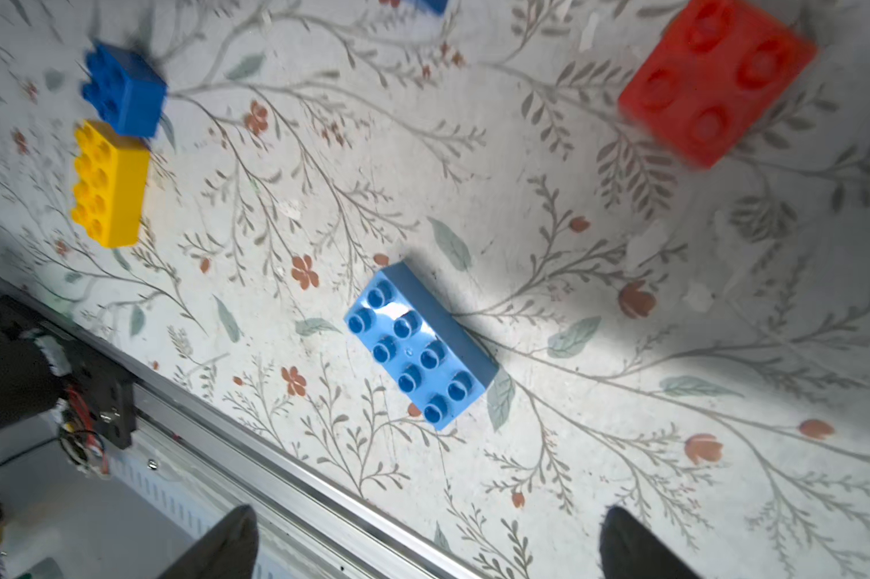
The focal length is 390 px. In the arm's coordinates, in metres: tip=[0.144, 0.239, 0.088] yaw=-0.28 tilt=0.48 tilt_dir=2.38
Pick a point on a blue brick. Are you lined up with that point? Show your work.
Blue brick: at (440, 368)
Where the gripper would land: (515, 388)
Gap right in the image ≈ -0.026 m
Gap up in the image ≈ 0.011 m
Image right, in the arm's axes = (cos(yaw), sin(yaw)) = (cos(-0.28), sin(-0.28)) = (0.961, -0.276)
Image up, in the arm's axes = (-sin(yaw), cos(yaw)) = (0.276, 0.961)
Move = gap right × image right + gap up × image up = -0.026 × (0.961, -0.276) + 0.011 × (0.276, 0.961) = (-0.022, 0.018) m
New position = tip + move = (0.144, 0.239) + (-0.022, 0.018) = (0.122, 0.257) m
Distance to move = √((-0.022)² + 0.018²) = 0.028 m
Lined up (within 0.02 m)? 0.028 ≥ 0.02, so no
